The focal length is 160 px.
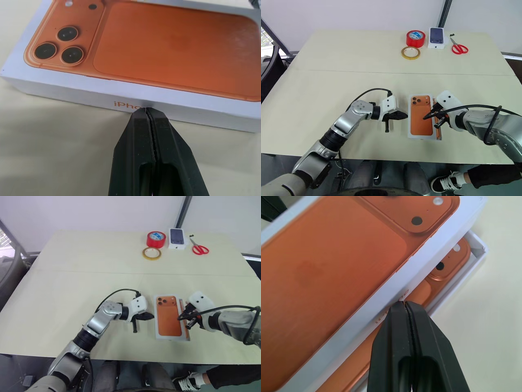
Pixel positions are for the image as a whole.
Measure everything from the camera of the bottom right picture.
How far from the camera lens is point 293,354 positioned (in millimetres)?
78

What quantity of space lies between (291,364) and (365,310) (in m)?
0.043

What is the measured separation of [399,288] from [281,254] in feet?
0.227

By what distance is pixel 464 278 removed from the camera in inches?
5.20

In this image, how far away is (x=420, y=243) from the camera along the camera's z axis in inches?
3.60

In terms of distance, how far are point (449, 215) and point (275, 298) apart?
0.347ft

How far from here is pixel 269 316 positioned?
8.2 centimetres

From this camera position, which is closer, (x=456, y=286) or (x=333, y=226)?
(x=333, y=226)

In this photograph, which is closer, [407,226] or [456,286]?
[407,226]

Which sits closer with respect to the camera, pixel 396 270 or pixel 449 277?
pixel 396 270

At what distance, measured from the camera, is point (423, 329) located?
2.63 inches

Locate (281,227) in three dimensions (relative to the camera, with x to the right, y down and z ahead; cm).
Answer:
(-6.6, -4.0, 9.6)

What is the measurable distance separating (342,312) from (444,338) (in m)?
0.051

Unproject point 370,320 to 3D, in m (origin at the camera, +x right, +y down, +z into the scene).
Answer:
(-0.010, 0.013, 0.083)

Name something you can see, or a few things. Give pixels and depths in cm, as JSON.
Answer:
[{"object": "white box", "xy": [466, 266], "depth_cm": 13.6}, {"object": "phone", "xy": [448, 264], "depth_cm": 13.1}]

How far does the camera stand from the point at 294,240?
9.2cm

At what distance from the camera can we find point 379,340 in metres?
0.064

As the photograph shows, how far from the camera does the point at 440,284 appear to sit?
5.15 inches
